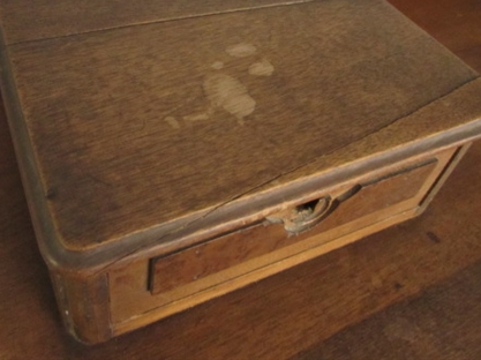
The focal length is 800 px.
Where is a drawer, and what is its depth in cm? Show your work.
Position in the image: (271, 242)
Edges: (112, 305), (451, 156)
Apparent size = √((451 − 112)² + (305 − 156)²) = 370 px
Actual size ≈ 21.4 cm
Distance from the camera = focal length × actual size ÷ apparent size = 800 × 21.4 ÷ 370 = 46.3 cm
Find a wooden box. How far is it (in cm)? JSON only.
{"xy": [212, 110], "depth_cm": 43.1}
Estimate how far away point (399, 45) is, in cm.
49.2
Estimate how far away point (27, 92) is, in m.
0.425
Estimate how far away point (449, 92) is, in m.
0.461
